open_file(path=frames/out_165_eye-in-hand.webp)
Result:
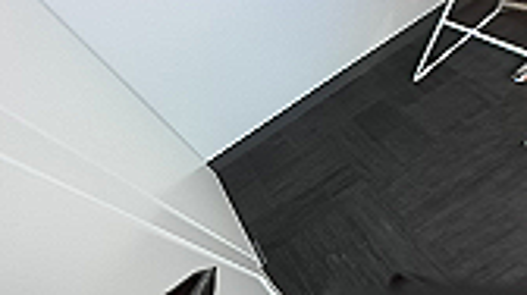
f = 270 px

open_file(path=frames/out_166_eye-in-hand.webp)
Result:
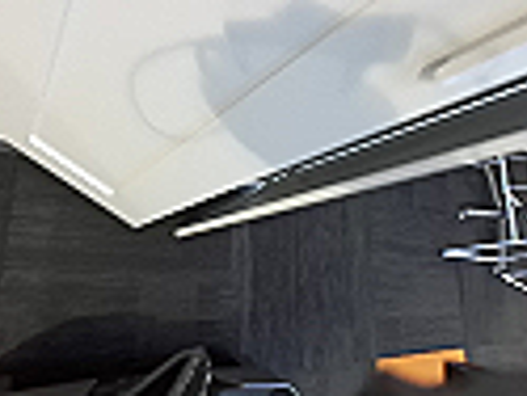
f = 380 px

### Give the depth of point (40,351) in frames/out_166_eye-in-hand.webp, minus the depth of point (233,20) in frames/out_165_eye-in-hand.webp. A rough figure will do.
-7 inches.

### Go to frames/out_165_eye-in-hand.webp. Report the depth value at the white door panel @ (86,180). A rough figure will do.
Approximately 21 inches.

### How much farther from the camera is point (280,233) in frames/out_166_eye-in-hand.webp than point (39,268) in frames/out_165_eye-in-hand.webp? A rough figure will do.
38 inches.

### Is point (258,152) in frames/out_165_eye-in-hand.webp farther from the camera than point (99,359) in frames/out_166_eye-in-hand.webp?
Yep.

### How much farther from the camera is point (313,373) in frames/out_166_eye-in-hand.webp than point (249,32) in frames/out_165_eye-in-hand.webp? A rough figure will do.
9 inches.

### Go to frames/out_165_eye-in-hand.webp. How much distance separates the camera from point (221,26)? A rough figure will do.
Approximately 39 inches.

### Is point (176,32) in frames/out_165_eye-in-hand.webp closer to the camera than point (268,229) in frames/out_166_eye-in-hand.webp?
Yep.

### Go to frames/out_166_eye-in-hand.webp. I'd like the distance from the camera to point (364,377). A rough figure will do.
Approximately 55 inches.

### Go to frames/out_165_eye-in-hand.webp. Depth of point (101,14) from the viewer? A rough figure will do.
Approximately 32 inches.

